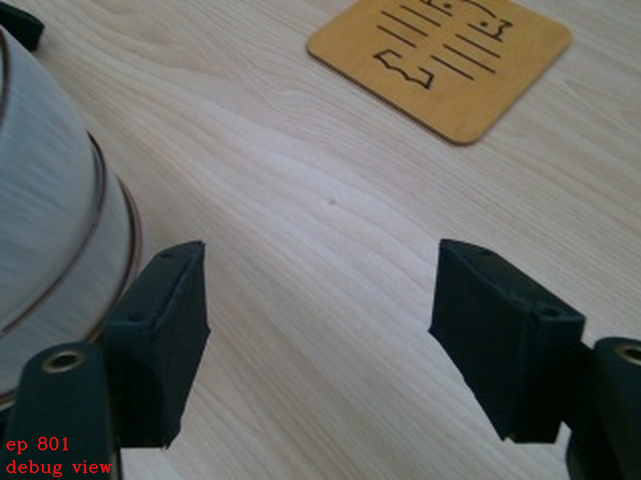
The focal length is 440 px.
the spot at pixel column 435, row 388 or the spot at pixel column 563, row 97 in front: the spot at pixel column 435, row 388
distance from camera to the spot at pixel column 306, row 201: 25.9 cm
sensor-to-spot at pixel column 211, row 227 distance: 24.8 cm
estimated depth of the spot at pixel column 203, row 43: 32.0 cm
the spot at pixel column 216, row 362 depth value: 21.3 cm
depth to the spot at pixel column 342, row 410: 20.7 cm
